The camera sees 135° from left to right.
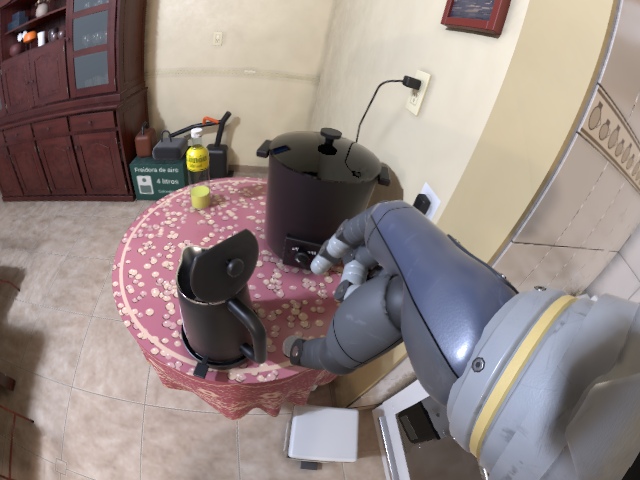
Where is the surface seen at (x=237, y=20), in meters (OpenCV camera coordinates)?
(-0.606, -1.612, 1.472)

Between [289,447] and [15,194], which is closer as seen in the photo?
[289,447]

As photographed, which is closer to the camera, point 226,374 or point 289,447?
point 226,374

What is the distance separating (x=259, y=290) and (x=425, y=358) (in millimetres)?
626

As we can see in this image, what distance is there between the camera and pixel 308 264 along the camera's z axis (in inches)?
27.58

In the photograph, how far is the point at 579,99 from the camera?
0.20 metres

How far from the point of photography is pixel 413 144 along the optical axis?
63.2cm

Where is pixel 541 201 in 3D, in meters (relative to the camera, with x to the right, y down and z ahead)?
(0.319, -0.056, 0.298)

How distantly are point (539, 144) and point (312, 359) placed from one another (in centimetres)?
40.1

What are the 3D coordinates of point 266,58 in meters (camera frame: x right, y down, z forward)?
(-0.408, -1.385, 1.725)

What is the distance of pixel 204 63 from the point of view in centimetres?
165.8

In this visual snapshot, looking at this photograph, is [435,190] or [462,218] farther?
[435,190]

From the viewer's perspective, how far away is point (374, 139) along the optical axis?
874mm

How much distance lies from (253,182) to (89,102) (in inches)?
62.49

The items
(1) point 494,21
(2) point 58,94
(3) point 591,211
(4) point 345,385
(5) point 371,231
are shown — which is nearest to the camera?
(5) point 371,231

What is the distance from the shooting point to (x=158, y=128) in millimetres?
1941

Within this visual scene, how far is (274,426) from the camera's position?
38.13 inches

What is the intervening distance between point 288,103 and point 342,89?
892 mm

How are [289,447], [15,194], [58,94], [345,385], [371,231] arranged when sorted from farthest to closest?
[15,194]
[58,94]
[345,385]
[289,447]
[371,231]

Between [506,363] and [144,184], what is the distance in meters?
2.25

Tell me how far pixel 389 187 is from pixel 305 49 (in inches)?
64.58

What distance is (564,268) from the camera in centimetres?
46.6

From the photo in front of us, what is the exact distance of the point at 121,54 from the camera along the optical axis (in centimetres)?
115.8
